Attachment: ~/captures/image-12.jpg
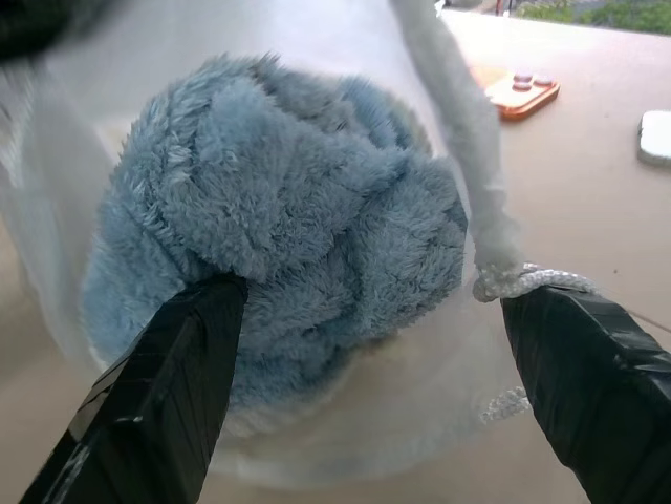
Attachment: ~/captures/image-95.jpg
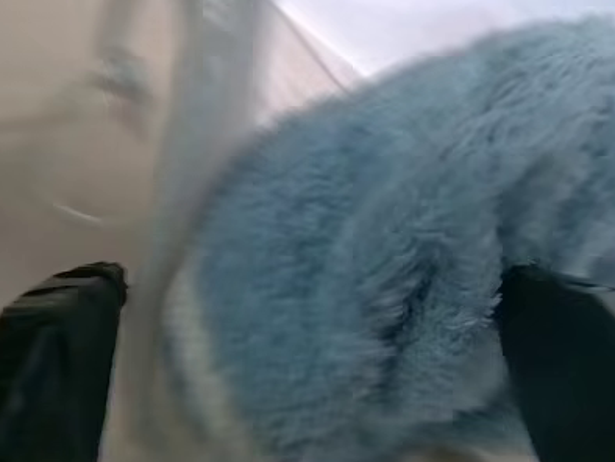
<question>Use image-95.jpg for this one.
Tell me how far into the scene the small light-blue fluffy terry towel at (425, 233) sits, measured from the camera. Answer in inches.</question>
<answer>3.3 inches.</answer>
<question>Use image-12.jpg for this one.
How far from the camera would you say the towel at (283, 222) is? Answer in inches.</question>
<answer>3.6 inches.</answer>
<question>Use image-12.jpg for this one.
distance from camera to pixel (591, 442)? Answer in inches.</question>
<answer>2.6 inches.</answer>
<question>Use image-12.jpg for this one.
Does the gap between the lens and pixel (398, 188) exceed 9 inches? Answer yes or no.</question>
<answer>No.</answer>
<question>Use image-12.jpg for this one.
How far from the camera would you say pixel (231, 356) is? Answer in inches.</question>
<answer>3.4 inches.</answer>
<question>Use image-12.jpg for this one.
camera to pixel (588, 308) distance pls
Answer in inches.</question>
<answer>2.8 inches.</answer>
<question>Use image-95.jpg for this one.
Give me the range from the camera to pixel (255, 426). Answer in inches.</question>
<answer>3.3 inches.</answer>
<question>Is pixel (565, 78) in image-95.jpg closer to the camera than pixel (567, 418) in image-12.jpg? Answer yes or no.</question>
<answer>No.</answer>
